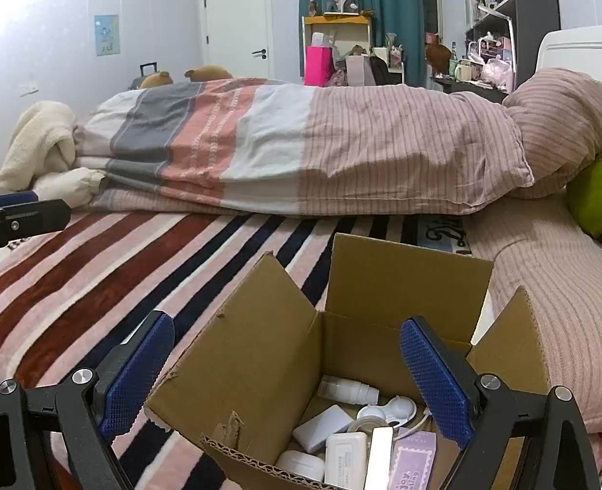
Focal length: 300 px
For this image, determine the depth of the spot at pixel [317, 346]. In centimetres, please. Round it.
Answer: about 26 centimetres
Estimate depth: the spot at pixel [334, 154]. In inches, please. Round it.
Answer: about 21 inches
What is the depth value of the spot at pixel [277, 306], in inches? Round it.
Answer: about 8 inches
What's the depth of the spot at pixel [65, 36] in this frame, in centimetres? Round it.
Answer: about 135 centimetres
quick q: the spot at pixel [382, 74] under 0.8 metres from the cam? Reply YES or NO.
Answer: NO
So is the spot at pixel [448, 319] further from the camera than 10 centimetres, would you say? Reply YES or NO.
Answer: YES
